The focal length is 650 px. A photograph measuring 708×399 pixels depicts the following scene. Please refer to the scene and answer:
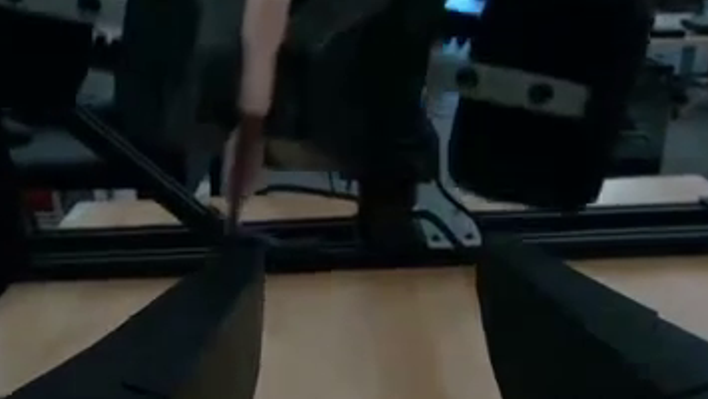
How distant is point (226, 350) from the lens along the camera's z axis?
77 millimetres

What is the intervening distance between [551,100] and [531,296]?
10.3cm

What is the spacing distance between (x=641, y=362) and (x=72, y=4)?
0.152m

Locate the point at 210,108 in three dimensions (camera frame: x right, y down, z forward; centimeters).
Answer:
(-2.3, -1.4, 10.1)

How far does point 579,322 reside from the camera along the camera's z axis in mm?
75

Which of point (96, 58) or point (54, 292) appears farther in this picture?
point (54, 292)

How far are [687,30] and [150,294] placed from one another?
2.600 m

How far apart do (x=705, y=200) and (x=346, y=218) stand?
14.27 inches

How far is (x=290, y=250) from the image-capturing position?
0.600 metres

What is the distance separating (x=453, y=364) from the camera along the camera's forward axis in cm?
48.2

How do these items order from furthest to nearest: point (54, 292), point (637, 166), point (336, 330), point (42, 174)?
point (637, 166) → point (42, 174) → point (54, 292) → point (336, 330)

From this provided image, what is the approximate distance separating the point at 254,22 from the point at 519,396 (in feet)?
0.214

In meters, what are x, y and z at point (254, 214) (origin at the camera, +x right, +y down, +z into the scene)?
(-0.108, 0.015, 0.693)

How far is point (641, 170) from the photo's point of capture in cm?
315.4

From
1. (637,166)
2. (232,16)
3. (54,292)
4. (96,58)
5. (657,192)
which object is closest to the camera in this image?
(232,16)

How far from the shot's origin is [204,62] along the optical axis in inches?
3.95

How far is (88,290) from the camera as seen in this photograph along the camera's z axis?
57.3 centimetres

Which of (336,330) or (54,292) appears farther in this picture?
(54,292)

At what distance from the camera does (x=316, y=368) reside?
0.480 metres

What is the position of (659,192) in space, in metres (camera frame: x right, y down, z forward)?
(0.327, -0.009, 0.723)

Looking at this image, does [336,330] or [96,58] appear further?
[336,330]

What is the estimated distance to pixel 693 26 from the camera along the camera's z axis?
2616 mm

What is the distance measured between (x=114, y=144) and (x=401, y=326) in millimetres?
288
